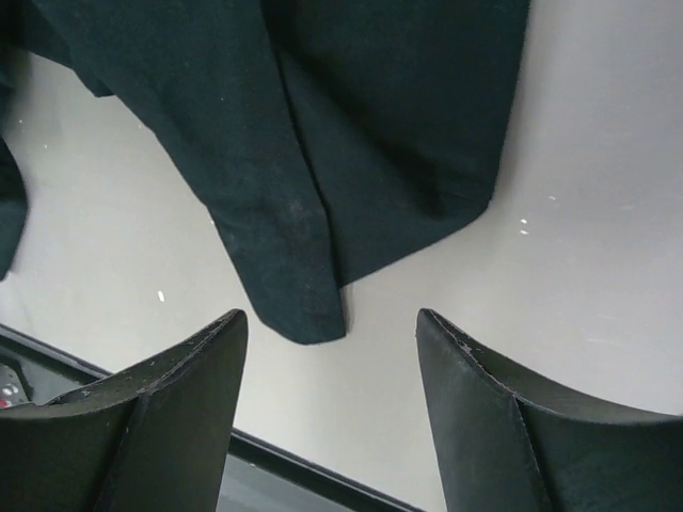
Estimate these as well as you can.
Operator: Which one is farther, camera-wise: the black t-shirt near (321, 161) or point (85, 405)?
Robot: That would be the black t-shirt near (321, 161).
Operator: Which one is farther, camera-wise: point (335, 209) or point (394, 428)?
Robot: That would be point (394, 428).
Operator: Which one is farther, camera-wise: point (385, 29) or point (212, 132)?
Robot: That would be point (212, 132).
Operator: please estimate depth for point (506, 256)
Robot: Its depth is about 19.4 cm.
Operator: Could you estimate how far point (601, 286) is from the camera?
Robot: The camera is 18.4 cm from point (601, 286).
